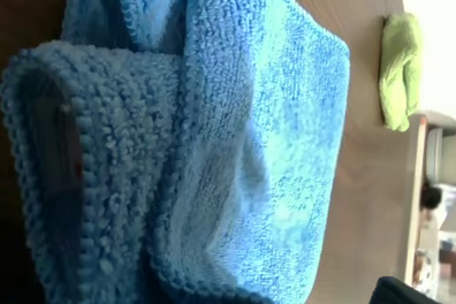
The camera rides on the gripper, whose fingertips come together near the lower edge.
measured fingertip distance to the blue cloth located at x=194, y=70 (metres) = 0.056
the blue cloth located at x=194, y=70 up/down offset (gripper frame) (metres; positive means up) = 0.052
